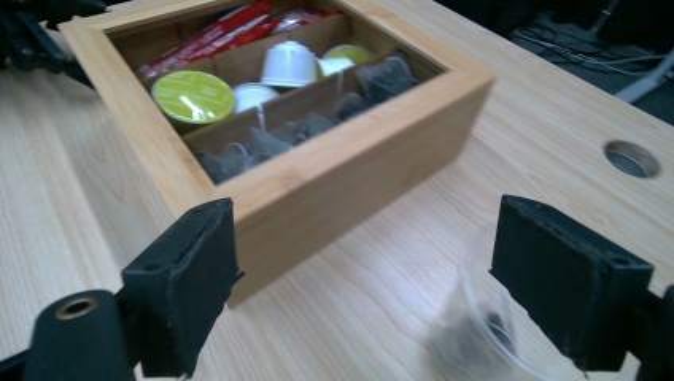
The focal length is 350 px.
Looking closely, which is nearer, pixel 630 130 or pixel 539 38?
pixel 630 130

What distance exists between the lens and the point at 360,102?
10.71 inches

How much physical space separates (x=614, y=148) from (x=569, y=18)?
196.9 centimetres

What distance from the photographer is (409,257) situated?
9.81 inches

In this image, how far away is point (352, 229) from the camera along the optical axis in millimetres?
260

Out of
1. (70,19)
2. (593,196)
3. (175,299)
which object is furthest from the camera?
(70,19)

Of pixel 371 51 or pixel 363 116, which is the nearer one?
pixel 363 116

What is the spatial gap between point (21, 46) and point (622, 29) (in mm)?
2262

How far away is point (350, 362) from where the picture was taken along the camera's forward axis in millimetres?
205

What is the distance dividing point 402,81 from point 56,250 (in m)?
0.278

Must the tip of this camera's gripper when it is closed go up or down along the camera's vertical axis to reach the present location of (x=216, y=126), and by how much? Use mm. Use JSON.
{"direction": "up", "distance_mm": 47}

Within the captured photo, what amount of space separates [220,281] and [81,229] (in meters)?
0.229

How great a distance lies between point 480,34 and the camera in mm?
453

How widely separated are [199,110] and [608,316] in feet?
0.768

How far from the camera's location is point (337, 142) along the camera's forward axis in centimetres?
19.7

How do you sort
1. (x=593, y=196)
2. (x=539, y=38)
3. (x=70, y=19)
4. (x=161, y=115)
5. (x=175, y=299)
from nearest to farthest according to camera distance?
(x=175, y=299) → (x=161, y=115) → (x=593, y=196) → (x=70, y=19) → (x=539, y=38)

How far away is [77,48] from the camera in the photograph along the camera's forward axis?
246 mm

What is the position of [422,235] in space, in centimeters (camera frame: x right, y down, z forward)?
(6.5, 3.4, 26.1)

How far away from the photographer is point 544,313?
0.256 feet

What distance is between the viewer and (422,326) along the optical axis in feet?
0.724

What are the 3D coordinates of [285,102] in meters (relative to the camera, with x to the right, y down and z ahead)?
(-0.035, -0.061, 0.239)

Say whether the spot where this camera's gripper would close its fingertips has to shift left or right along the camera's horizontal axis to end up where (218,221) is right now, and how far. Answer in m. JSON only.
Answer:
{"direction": "left", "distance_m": 0.037}

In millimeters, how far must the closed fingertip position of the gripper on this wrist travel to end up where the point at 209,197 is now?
92

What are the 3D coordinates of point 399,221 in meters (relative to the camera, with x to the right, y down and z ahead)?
(0.049, 0.024, 0.268)

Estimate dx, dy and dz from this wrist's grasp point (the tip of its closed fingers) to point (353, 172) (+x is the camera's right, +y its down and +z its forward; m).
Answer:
(0.001, -0.017, 0.092)

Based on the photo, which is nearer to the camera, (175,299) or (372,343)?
(175,299)

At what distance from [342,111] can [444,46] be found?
94 millimetres
